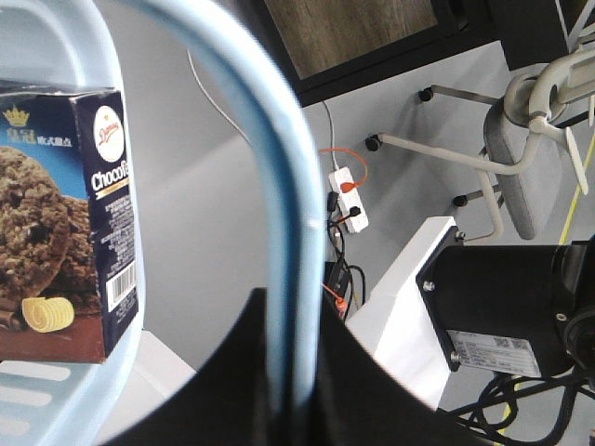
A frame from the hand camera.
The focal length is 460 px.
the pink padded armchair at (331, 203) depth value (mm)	no pink padded armchair in this image
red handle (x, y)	no red handle in view
pixel of the navy cookie carton	(65, 224)
depth at point (561, 172) (mm)	1927
